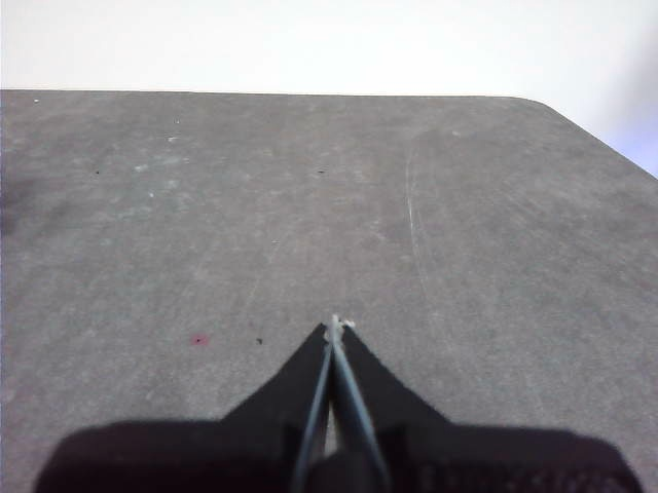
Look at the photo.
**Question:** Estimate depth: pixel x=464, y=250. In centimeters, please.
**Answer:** 38.7 centimeters

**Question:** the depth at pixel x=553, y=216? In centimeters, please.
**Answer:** 44.1 centimeters

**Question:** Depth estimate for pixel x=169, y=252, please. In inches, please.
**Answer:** 14.3 inches

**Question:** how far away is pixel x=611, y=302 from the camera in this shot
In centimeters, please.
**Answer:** 34.0 centimeters

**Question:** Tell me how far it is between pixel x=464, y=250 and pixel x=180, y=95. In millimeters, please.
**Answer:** 520 millimeters

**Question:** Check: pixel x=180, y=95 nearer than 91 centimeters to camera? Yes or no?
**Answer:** yes

